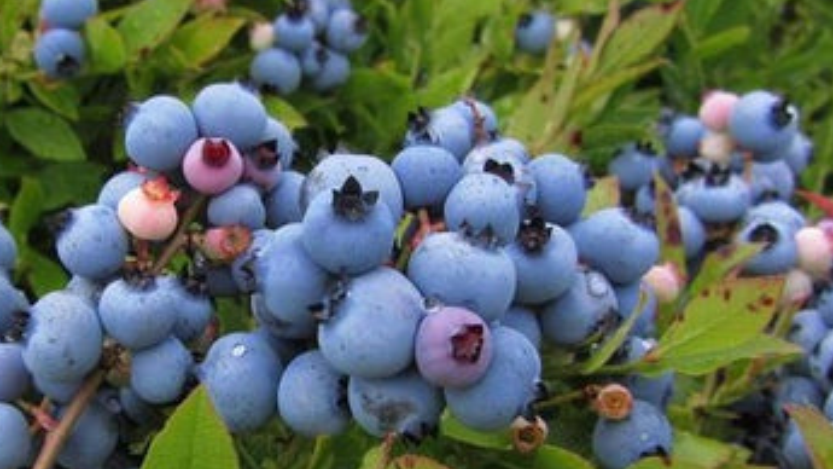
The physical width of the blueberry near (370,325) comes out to 0.4 inches.
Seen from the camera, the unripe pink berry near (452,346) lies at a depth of 6.4 inches.
